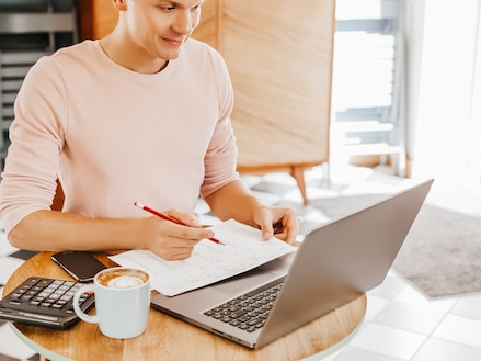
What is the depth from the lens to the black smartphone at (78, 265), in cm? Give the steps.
Edge pixels: (59, 252), (92, 281)
Real span across the line of sight ≈ 7.5 cm
Span in pixels = √((92 − 59)² + (281 − 252)²) = 44 px
Focal length ≈ 760 px
Depth = focal length × real span ÷ span in pixels = 760 × 7.5 ÷ 44 = 129.5 cm
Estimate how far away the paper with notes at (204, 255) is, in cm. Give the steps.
Edge pixels: (110, 258), (295, 247)
Real span across the line of sight ≈ 31.9 cm
Span in pixels = √((295 − 110)² + (258 − 247)²) = 185 px
Depth = focal length × real span ÷ span in pixels = 760 × 31.9 ÷ 185 = 131.0 cm
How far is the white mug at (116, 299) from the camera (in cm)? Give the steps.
Edge pixels: (72, 303), (150, 303)
Real span across the line of sight ≈ 10.8 cm
Span in pixels = 150 − 72 = 78 px
Depth = focal length × real span ÷ span in pixels = 760 × 10.8 ÷ 78 = 105.2 cm
